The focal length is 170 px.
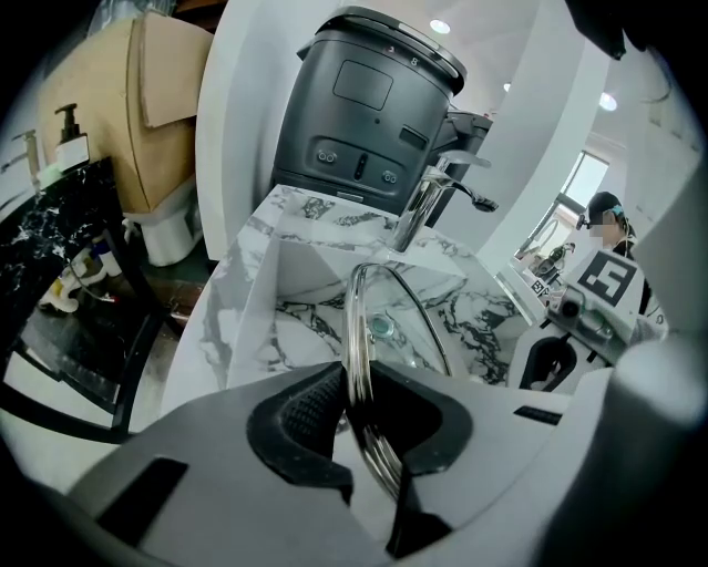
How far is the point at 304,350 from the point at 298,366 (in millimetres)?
27

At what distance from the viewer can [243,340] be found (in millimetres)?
83

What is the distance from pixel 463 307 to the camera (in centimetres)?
35.7

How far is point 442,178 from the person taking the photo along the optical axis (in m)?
0.198

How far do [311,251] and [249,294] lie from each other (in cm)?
15.0

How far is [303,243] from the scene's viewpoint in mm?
221

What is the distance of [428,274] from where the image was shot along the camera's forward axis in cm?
31.0

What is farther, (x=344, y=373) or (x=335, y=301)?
(x=335, y=301)

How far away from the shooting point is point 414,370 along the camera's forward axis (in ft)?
0.302

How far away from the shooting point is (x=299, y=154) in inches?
17.74

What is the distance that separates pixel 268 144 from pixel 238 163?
310 millimetres

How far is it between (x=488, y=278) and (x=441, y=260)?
0.363 feet

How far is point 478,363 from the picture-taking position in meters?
0.295

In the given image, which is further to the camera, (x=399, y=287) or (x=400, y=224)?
(x=399, y=287)

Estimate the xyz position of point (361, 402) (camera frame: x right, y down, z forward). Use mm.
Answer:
(5, 77, 95)

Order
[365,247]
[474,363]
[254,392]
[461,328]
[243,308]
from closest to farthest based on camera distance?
[254,392]
[243,308]
[365,247]
[474,363]
[461,328]

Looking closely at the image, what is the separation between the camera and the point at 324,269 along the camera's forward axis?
0.260 meters

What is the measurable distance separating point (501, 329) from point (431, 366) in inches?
6.31

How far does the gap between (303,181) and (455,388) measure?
2.082 feet

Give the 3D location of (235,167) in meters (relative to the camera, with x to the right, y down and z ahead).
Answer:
(-0.413, -0.404, 0.439)

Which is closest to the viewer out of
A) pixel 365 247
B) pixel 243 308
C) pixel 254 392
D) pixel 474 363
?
pixel 254 392

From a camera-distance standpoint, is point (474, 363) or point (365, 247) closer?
point (365, 247)

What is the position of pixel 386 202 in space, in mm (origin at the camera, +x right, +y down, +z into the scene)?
(127, -321, 612)
